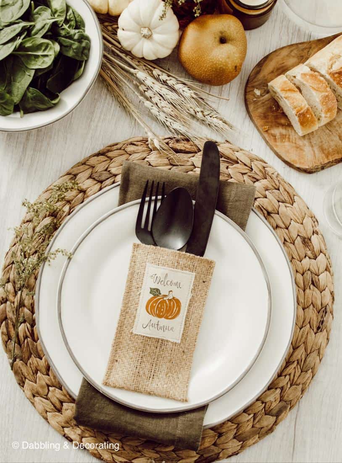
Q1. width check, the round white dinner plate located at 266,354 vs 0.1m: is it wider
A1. yes

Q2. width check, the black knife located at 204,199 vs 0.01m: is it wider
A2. yes

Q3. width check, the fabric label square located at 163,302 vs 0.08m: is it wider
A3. no

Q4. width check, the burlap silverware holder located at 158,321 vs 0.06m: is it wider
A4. yes

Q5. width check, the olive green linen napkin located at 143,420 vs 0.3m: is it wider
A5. no

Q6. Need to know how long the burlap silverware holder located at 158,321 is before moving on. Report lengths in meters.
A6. 0.149m

